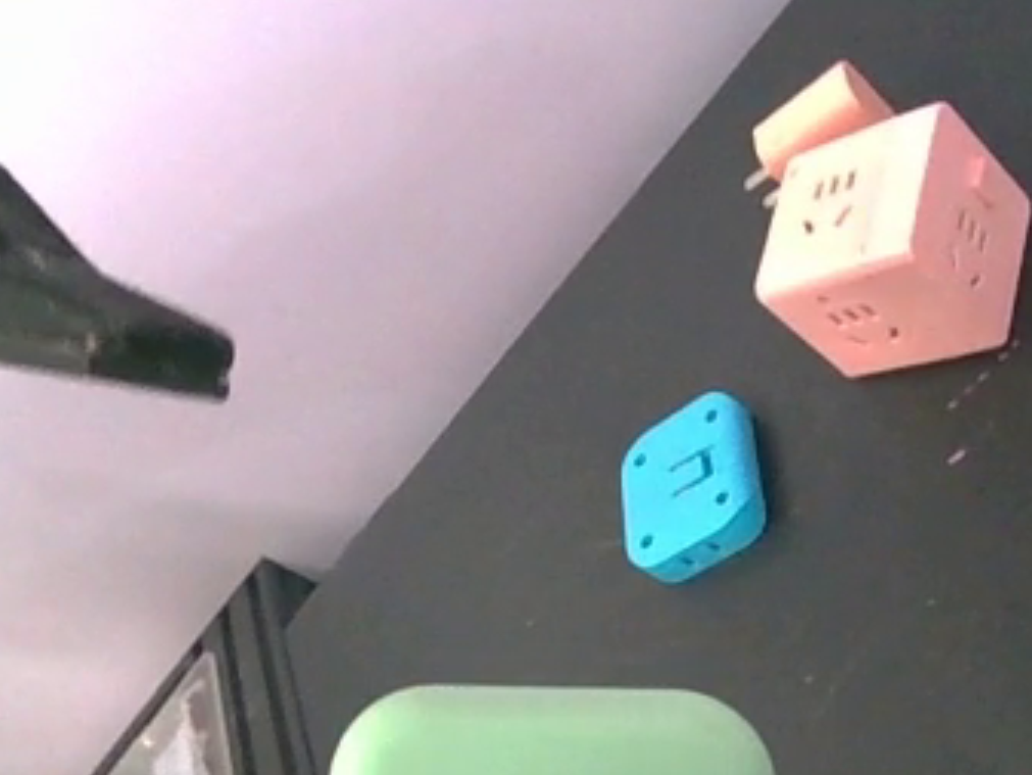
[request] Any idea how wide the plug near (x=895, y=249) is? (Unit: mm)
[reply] 91
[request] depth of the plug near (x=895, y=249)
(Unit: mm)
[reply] 355
